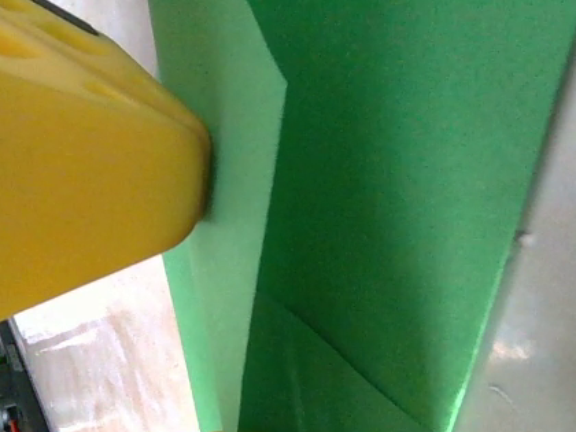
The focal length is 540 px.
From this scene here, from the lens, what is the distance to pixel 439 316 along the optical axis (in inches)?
2.63

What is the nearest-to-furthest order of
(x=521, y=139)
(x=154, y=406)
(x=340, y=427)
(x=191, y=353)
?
(x=521, y=139)
(x=340, y=427)
(x=191, y=353)
(x=154, y=406)

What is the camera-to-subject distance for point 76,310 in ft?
0.739

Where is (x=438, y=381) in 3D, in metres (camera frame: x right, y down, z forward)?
(0.018, 0.021, 0.068)

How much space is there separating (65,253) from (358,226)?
39mm

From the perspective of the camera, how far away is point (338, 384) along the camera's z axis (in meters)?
0.082

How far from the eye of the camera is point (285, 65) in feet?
0.282

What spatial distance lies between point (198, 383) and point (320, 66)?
80mm

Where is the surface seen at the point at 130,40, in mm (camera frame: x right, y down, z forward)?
(-42, -47, 144)

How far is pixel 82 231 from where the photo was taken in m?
0.062

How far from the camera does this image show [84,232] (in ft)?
0.204

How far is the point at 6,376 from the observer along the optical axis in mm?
388

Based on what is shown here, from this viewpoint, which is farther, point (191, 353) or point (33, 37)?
point (191, 353)

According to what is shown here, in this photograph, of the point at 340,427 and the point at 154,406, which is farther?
the point at 154,406

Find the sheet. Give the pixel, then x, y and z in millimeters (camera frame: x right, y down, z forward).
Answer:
(408, 170), at (15, -5, 69)

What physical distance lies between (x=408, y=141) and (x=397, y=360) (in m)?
0.028

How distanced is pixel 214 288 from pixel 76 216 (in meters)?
0.025

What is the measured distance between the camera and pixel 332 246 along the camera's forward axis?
8.1 cm
